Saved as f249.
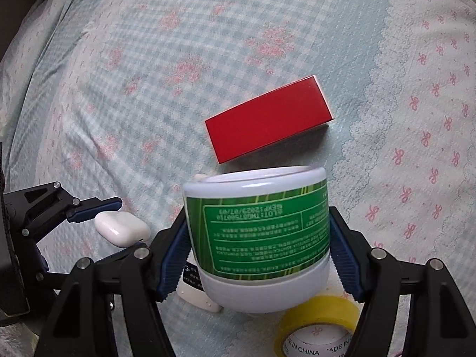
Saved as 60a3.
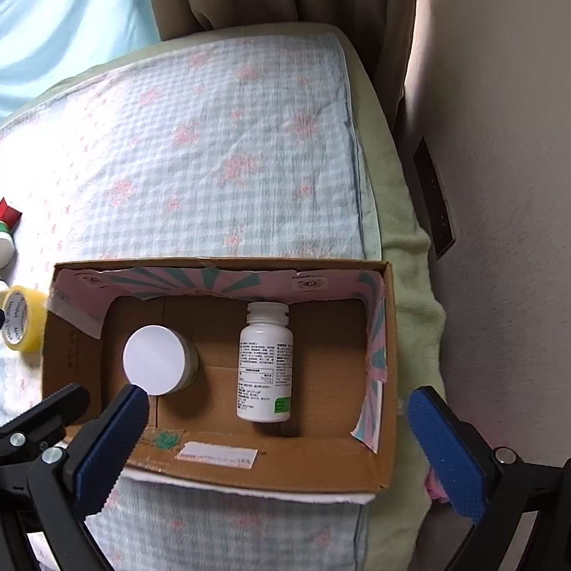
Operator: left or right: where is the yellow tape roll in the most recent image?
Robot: left
